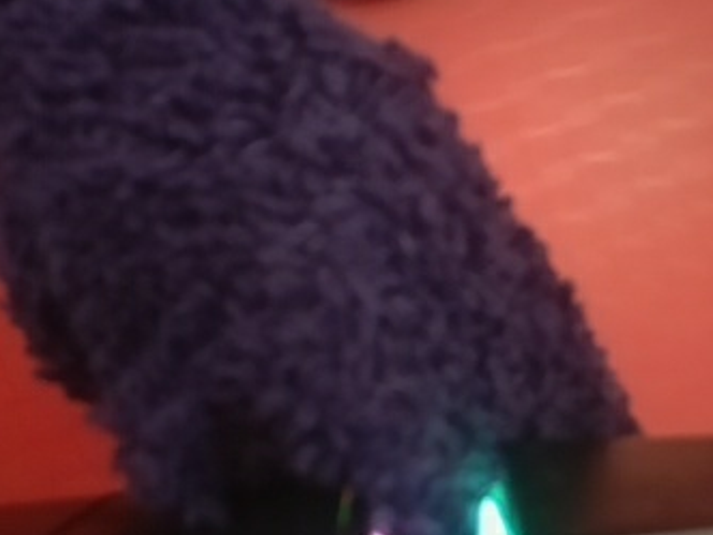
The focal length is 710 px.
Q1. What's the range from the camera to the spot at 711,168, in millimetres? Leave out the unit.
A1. 123

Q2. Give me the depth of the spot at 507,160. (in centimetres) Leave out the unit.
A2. 12.4

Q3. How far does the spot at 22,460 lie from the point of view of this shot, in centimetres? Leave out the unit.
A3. 12.6

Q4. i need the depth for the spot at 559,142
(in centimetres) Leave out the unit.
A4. 12.4

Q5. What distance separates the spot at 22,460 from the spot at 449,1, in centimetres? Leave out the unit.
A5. 11.0

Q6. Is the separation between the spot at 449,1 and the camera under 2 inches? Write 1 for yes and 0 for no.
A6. 0

